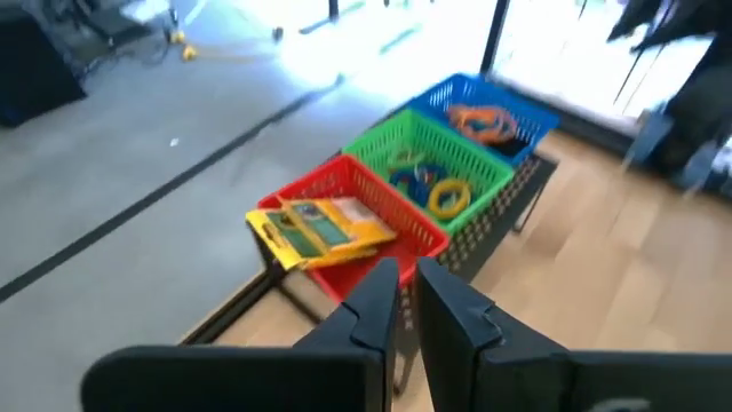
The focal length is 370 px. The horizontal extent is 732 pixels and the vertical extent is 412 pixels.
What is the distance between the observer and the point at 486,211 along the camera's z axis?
424mm

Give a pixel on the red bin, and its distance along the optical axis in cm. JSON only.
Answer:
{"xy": [389, 200], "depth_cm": 38.6}

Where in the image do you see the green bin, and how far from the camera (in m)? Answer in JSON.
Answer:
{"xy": [480, 172], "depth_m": 0.422}

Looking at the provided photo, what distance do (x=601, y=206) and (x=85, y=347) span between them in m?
1.618

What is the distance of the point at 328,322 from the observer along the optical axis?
2.62 inches

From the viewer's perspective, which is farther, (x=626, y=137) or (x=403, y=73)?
(x=403, y=73)

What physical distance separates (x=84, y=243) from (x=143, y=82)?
4.260 ft

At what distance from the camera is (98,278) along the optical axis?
1.461 m

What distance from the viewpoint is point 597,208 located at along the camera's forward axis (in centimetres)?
62.2

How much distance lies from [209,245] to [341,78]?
1423mm

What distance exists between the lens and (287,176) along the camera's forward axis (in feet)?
6.026

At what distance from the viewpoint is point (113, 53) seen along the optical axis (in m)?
2.648

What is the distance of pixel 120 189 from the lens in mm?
1780

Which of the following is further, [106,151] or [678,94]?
[106,151]

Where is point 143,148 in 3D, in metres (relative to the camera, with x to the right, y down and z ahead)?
(-1.215, -0.332, 1.977)

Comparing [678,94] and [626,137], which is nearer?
[678,94]

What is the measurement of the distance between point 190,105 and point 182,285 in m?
1.266

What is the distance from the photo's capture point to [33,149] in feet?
6.456

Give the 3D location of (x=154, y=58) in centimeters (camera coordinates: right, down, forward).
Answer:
(-151.6, -106.6, 259.2)
